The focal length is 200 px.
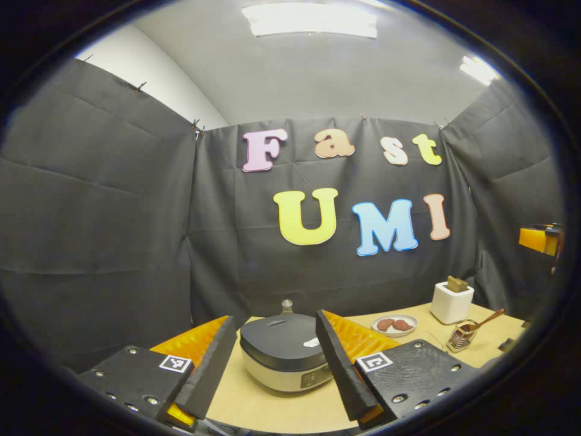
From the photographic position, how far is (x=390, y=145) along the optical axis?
3.764 feet

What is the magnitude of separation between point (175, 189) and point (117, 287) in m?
0.745

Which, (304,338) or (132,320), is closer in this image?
(304,338)

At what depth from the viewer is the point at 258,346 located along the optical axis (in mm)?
354

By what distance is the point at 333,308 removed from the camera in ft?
3.016

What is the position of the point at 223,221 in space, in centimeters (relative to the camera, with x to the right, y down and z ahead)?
(-39.2, 2.5, 107.7)

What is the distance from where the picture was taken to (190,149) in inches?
48.61

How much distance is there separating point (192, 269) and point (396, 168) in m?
1.464

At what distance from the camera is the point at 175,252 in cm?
93.2

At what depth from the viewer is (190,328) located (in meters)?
0.836

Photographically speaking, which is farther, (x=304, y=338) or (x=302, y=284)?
(x=302, y=284)

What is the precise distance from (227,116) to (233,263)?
3.618 metres

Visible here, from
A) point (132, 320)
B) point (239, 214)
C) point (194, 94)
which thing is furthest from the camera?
point (194, 94)

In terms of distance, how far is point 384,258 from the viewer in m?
0.958

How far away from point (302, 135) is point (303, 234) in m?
0.776

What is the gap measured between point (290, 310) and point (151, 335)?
702 mm

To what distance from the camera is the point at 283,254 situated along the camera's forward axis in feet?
3.320

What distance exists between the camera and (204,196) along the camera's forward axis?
1129mm

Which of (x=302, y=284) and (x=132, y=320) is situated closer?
(x=132, y=320)

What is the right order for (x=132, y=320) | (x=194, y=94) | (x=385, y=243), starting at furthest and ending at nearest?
(x=194, y=94) > (x=385, y=243) > (x=132, y=320)

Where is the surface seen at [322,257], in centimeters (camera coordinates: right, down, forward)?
(17.3, 23.3, 99.5)

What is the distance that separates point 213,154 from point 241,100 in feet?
8.280

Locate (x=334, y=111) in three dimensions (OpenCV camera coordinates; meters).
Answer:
(0.826, -2.119, 2.881)
